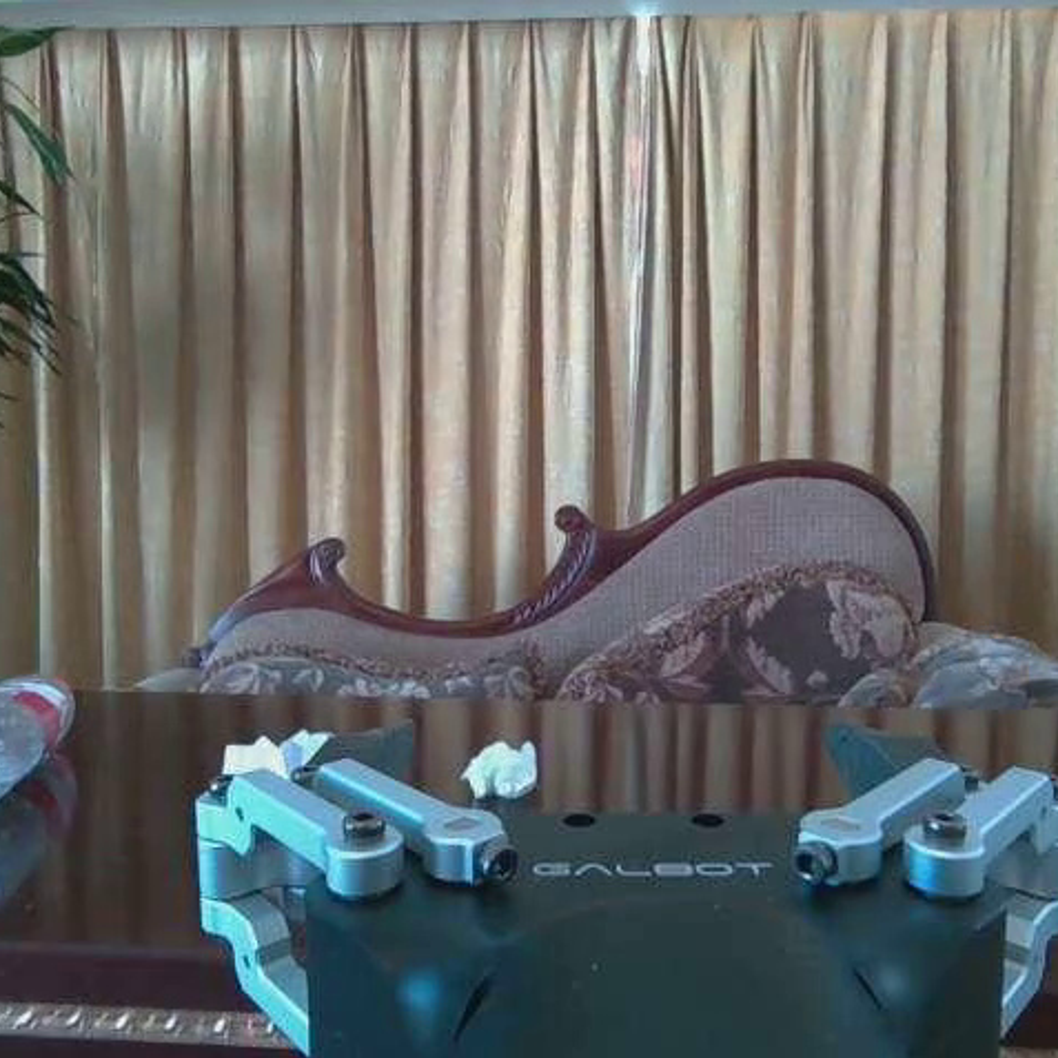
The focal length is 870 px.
Prompt: What gripper opening do I need for the small white scrap at x=504, y=770?
Response: The estimated width of the small white scrap at x=504, y=770 is 44 mm.

Prompt: Guess how far the small white scrap at x=504, y=770 is from the lens.
Response: The small white scrap at x=504, y=770 sits 535 mm from the camera.

